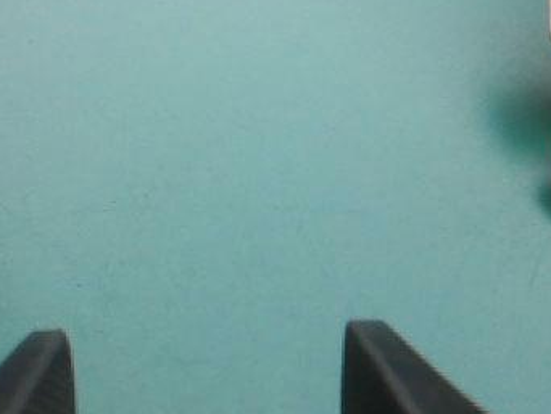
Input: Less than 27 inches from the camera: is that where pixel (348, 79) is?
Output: Yep
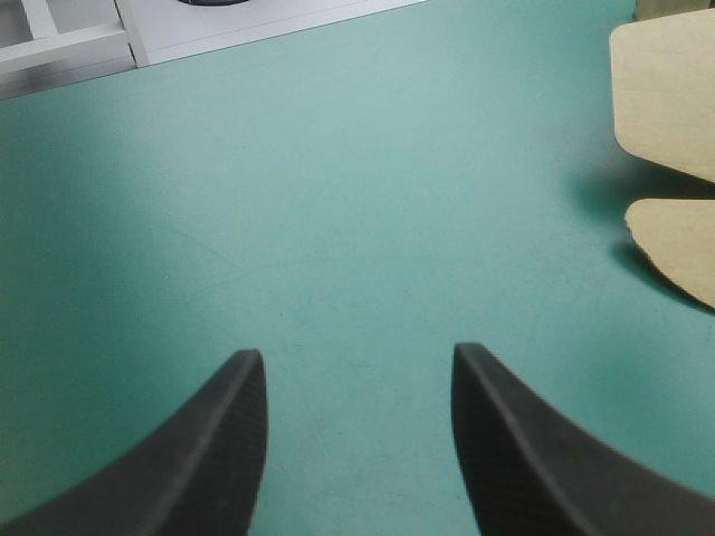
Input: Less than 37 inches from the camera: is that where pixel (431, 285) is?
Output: Yep
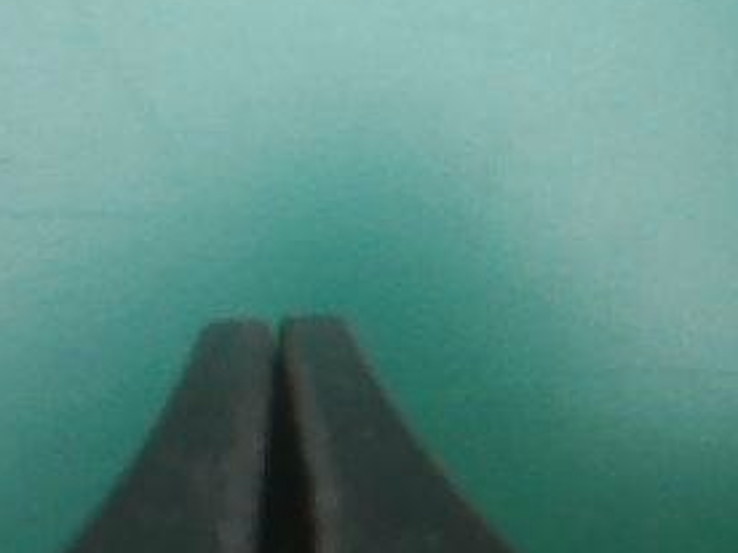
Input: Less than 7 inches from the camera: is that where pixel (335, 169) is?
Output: Nope
